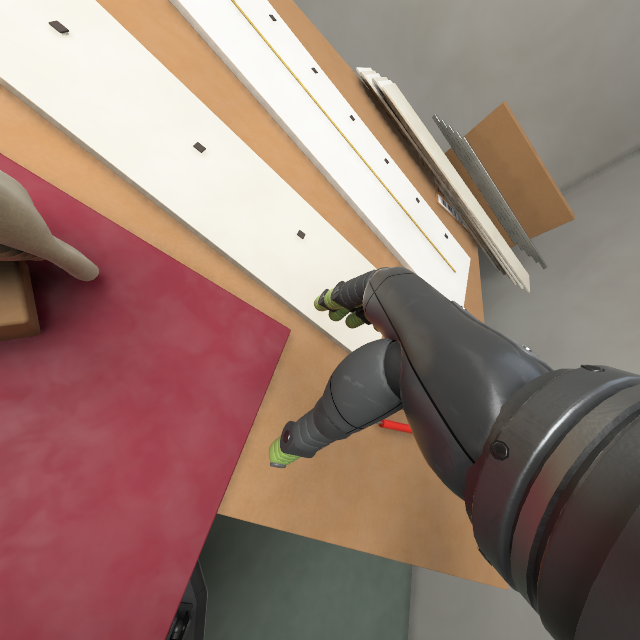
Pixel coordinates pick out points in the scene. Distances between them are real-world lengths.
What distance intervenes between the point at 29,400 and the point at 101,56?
1.655 feet

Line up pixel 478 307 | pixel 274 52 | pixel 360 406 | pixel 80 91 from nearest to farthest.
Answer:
1. pixel 360 406
2. pixel 80 91
3. pixel 274 52
4. pixel 478 307

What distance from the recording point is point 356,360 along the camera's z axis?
10.3 cm

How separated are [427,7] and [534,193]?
1.03m

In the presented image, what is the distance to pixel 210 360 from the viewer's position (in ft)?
1.14

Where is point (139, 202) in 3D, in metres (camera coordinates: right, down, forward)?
(-0.257, -0.167, 0.369)

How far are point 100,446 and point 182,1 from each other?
836 millimetres

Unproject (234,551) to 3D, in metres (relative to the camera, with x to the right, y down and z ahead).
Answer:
(-0.291, 0.788, 0.883)

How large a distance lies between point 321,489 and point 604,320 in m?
1.51

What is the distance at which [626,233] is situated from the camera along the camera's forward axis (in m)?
1.27

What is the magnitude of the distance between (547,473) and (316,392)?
1.303ft

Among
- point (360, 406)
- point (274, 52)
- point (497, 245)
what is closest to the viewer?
point (360, 406)

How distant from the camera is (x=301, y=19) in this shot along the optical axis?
2.885 feet

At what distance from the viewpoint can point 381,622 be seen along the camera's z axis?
42.71 inches

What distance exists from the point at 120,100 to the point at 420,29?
166.8cm

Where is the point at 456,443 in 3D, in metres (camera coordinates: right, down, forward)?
(0.035, 0.032, 0.066)

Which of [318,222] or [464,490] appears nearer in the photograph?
[464,490]

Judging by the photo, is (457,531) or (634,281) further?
(634,281)

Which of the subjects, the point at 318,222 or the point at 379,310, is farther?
the point at 318,222

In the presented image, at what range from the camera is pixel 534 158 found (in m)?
1.15

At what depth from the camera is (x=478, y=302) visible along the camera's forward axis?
3.099 ft

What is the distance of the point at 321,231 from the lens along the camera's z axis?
0.55 metres

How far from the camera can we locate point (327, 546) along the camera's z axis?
1.06m
